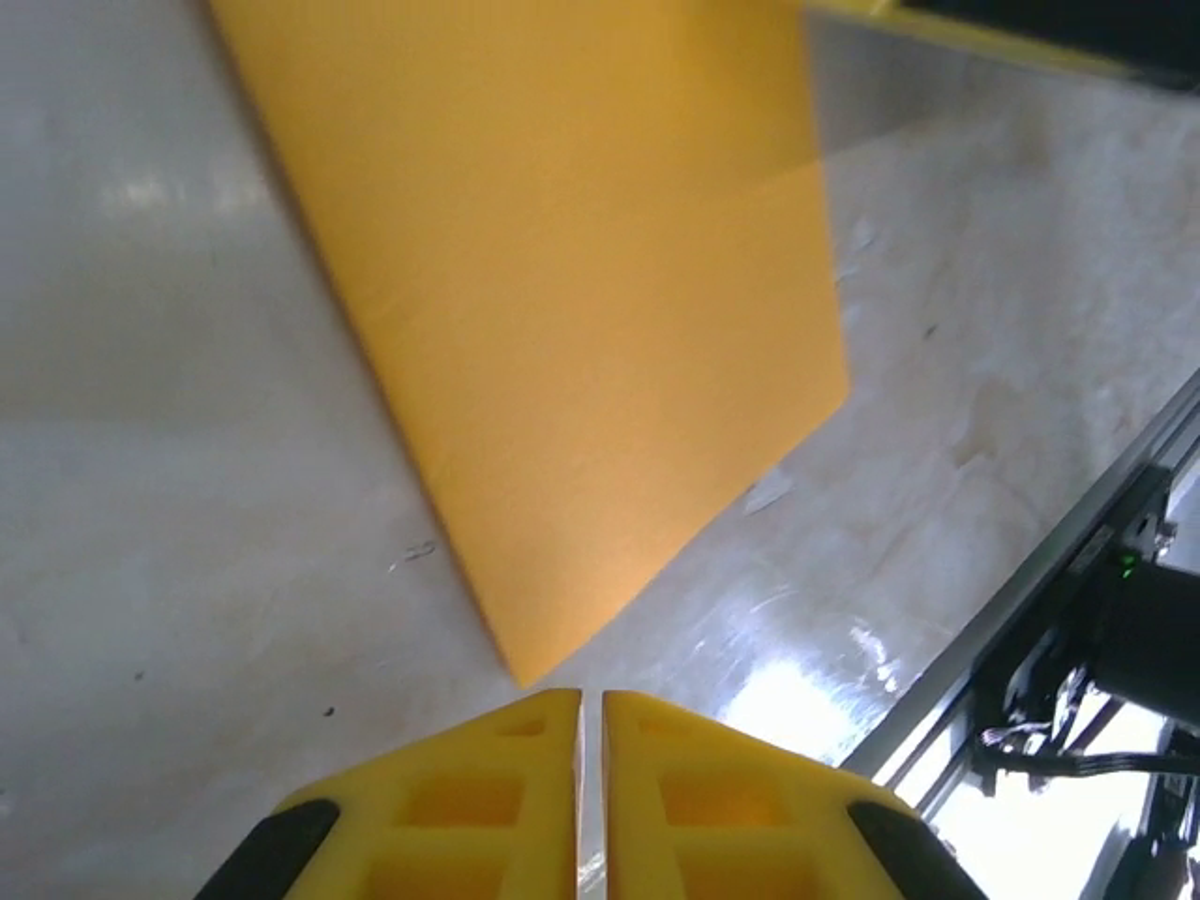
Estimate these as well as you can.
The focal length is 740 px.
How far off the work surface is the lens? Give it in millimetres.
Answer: About 88 mm.
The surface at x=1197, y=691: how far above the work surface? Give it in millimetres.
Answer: About 52 mm.
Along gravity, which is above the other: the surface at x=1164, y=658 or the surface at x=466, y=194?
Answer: The surface at x=1164, y=658.
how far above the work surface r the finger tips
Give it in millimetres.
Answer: About 27 mm.
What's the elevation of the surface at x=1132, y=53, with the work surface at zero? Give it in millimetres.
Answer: About 57 mm.
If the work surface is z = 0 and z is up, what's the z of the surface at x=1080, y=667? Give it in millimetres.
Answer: About 15 mm.
